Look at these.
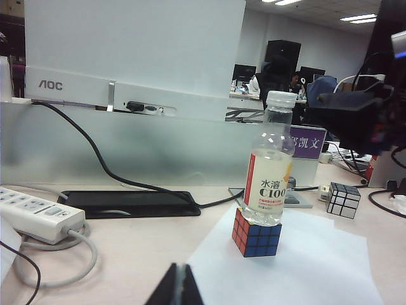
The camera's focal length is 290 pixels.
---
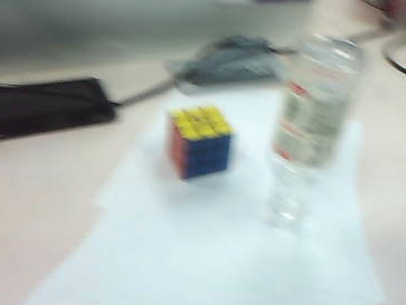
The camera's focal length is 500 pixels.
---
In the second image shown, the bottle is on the right.
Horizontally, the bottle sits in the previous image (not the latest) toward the right.
